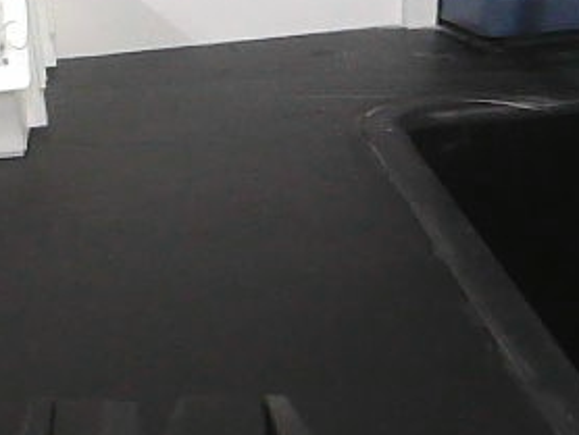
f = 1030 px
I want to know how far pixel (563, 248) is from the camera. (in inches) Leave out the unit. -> 28
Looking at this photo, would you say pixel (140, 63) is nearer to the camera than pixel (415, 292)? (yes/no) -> no
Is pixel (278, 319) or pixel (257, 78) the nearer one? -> pixel (278, 319)
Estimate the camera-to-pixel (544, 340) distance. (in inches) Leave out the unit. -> 17
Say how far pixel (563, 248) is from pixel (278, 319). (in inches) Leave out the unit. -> 12
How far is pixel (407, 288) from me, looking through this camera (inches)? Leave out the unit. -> 19
